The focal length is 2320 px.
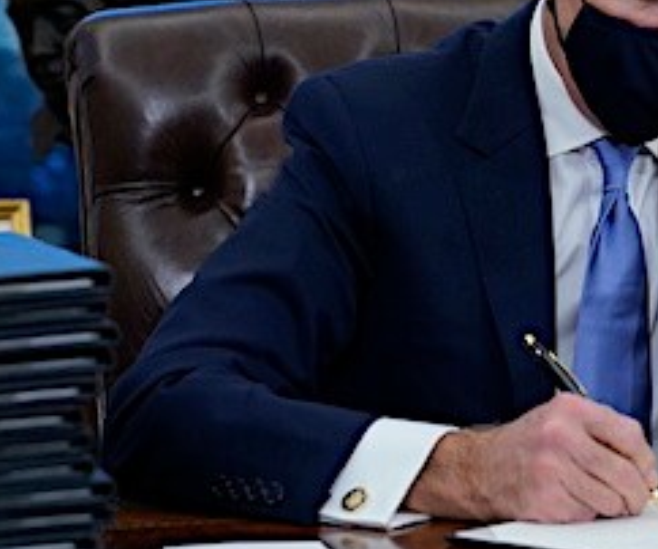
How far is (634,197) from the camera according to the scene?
2.13m

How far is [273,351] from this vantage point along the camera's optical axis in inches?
78.1

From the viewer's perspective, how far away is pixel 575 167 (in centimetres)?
213

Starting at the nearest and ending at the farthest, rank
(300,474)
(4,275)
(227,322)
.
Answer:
(4,275)
(300,474)
(227,322)

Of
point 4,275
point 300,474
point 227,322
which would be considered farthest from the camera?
point 227,322

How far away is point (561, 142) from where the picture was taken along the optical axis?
6.94ft

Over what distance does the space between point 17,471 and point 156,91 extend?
124 cm

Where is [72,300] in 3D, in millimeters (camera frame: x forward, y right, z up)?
(1170, -128, -13)

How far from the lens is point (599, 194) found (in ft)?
6.95

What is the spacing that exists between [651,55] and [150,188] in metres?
0.61

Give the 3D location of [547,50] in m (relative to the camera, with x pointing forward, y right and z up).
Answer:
(2.14, 0.20, 0.21)

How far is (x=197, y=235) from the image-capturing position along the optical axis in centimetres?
241

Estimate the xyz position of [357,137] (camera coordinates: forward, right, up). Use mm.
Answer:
(2113, 26, 125)

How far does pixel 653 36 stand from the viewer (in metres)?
2.01

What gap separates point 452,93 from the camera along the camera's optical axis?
2157 mm

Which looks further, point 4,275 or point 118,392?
point 118,392

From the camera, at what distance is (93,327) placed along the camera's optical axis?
3.86 ft

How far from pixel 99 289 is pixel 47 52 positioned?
1.99 meters

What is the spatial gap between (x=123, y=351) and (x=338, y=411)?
0.71 metres

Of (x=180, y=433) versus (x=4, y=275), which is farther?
(x=180, y=433)

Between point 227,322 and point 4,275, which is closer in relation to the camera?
point 4,275

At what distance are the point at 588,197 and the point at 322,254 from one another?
10.0 inches

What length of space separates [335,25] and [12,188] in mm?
1386
